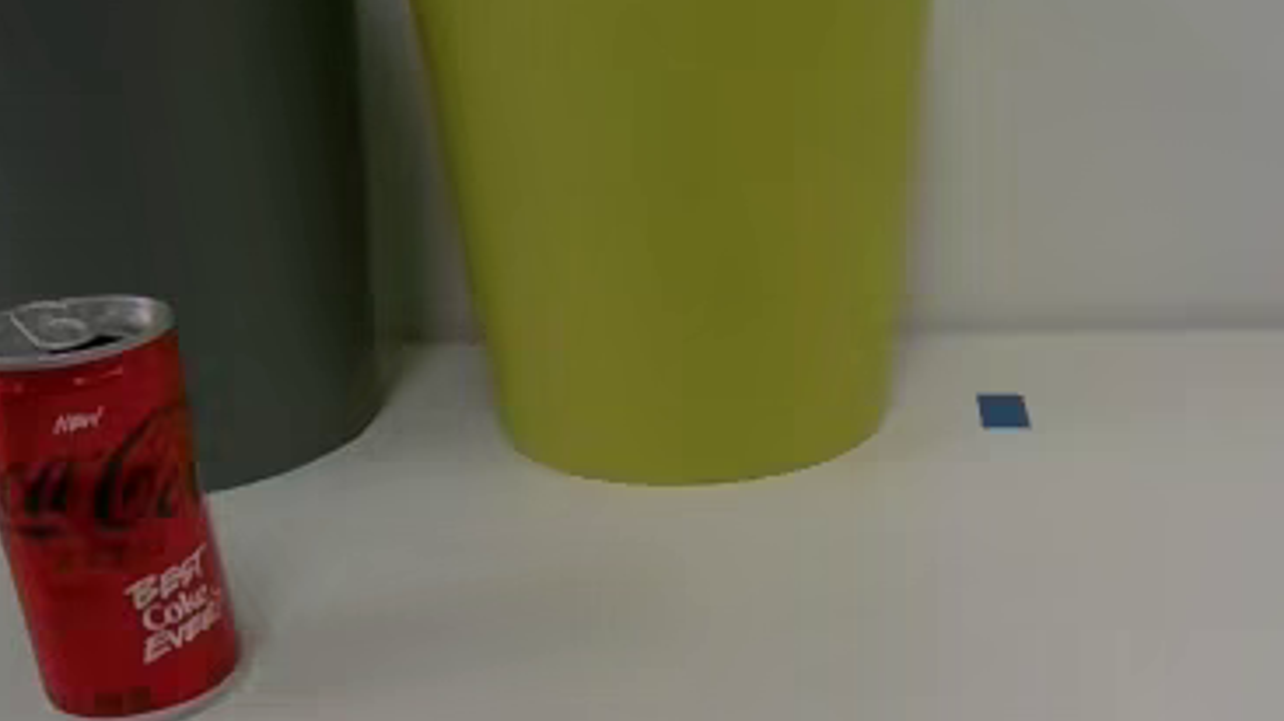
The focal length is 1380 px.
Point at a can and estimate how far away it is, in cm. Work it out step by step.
Location: (96, 509)
Endpoints: (54, 301), (139, 720)
Apparent size = √((139 − 54)² + (720 − 301)²) = 428 px
Physical size ≈ 11.1 cm
Distance from the camera = focal length × physical size ÷ apparent size = 1380 × 11.1 ÷ 428 = 35.8 cm
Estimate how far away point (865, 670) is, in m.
0.38
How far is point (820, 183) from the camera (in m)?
0.46
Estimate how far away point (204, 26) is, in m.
0.43
